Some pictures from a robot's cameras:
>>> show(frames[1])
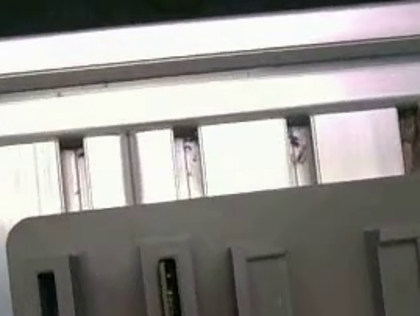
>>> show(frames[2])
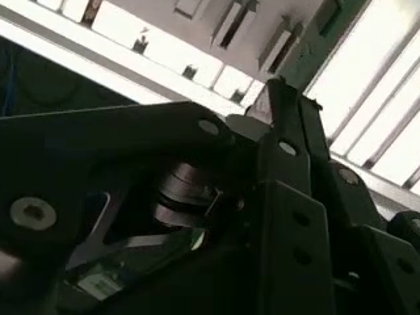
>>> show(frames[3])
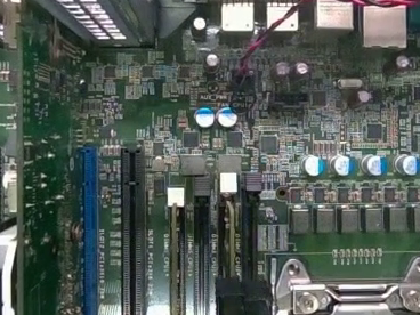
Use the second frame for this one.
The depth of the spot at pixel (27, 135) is 9 centimetres.
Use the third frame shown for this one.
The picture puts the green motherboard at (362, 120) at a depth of 20 centimetres.
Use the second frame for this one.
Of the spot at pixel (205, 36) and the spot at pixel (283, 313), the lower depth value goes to the spot at pixel (283, 313).
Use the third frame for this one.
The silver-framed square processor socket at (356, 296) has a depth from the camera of 19 centimetres.
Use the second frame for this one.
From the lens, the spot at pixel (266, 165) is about 11 centimetres away.
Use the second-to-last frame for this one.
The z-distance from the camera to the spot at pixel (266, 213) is 9 centimetres.
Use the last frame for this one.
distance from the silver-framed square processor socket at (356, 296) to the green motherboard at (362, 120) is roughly 7 centimetres
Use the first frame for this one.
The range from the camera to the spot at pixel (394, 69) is 23 centimetres.
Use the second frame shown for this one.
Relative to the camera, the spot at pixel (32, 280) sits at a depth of 7 centimetres.
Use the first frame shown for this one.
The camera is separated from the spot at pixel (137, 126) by 22 centimetres.
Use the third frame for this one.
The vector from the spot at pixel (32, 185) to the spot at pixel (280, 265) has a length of 11 centimetres.
